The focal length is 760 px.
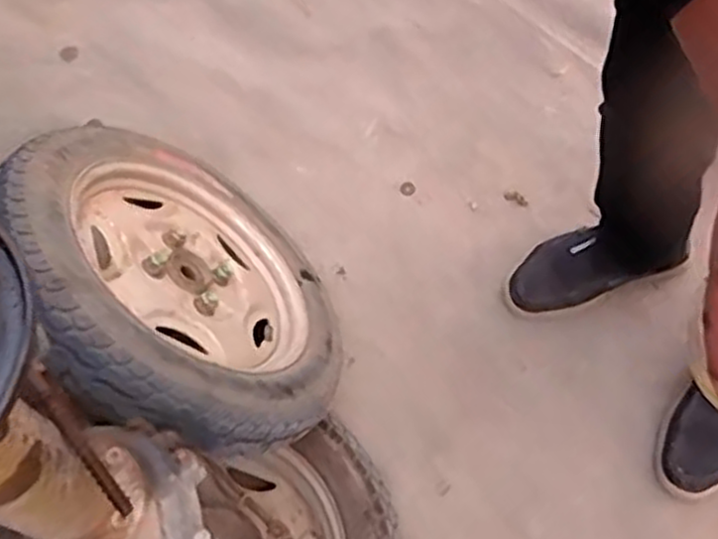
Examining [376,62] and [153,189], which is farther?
[376,62]

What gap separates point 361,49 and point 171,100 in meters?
0.33

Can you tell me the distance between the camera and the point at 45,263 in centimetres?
71.0

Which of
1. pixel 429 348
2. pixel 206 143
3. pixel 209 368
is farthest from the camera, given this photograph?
pixel 206 143

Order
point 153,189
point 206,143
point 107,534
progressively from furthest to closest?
point 206,143
point 153,189
point 107,534

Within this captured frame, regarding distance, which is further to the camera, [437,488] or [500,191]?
[500,191]

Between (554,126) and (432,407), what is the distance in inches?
18.52

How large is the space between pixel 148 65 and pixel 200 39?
9.8 centimetres

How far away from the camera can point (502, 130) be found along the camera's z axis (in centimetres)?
117.1

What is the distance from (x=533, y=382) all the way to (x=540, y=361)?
0.100 feet

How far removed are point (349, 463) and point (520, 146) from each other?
1.780 feet

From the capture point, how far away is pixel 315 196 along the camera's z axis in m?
1.17

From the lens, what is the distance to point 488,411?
1.02 meters

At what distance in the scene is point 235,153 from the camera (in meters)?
1.20

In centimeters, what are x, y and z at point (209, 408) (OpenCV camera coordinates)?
(-13.9, 12.8, 74.0)

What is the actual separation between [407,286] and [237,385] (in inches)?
14.59

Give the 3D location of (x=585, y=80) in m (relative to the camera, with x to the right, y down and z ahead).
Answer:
(0.362, -0.300, 1.167)

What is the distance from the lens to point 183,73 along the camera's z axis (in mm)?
1260

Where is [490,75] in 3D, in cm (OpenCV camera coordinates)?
(21.7, -31.9, 121.7)

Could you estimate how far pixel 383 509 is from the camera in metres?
0.91

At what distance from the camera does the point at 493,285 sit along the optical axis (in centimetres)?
106.8

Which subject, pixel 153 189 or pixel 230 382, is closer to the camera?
pixel 230 382

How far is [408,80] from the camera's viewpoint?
1.24 meters
